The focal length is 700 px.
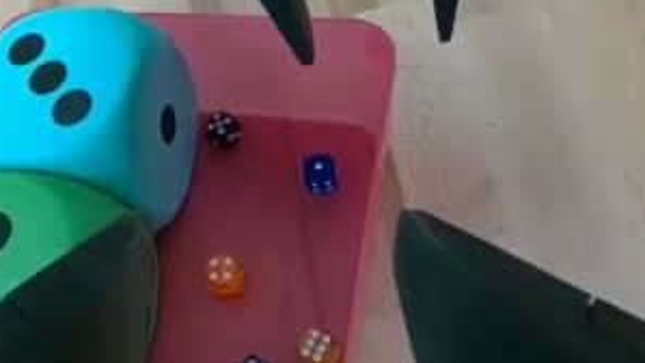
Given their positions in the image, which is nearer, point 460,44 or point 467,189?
point 467,189

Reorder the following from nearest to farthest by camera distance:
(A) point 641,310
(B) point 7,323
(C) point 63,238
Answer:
1. (B) point 7,323
2. (C) point 63,238
3. (A) point 641,310

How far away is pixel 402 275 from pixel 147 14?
314 millimetres

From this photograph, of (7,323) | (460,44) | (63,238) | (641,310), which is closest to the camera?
(7,323)

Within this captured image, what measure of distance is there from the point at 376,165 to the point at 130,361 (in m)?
0.242

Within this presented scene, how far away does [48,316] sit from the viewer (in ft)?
0.225

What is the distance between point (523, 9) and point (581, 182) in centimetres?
9.3

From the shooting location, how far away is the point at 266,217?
319 millimetres

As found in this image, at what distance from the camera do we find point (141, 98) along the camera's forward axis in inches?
10.71

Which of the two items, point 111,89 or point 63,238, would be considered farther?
point 111,89

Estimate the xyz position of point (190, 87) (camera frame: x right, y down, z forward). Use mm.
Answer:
(-62, -44, 319)

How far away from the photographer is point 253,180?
0.327m

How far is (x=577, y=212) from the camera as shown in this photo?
303 millimetres

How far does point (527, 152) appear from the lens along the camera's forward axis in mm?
317

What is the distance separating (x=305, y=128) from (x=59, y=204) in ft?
0.430

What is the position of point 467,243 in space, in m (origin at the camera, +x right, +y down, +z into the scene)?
(0.019, 0.008, 0.098)

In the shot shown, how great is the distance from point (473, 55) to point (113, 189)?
0.182 m

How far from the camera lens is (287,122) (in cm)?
33.8

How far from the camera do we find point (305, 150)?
0.331 m

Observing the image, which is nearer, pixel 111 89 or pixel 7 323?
pixel 7 323

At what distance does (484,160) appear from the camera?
0.318m

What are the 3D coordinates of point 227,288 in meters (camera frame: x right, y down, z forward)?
(-0.041, 0.045, 0.300)

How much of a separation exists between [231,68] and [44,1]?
0.463 ft
